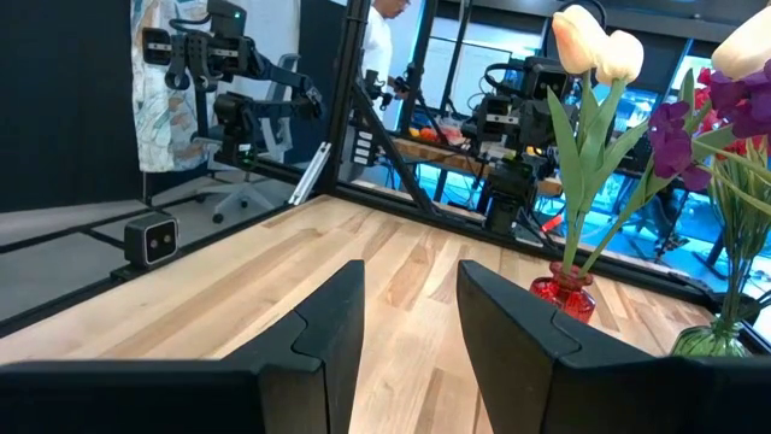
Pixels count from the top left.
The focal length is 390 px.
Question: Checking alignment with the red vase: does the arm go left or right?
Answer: right

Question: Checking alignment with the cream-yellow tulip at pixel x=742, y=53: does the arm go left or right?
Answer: right

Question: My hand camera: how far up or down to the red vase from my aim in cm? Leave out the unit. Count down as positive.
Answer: 11.5

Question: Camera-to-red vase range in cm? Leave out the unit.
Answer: 31.9

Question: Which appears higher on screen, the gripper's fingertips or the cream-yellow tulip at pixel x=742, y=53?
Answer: The cream-yellow tulip at pixel x=742, y=53

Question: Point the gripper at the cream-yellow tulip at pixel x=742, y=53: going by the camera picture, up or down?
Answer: up

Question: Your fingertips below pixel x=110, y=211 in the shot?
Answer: Yes

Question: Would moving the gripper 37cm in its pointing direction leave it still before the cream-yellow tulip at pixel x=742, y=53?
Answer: No

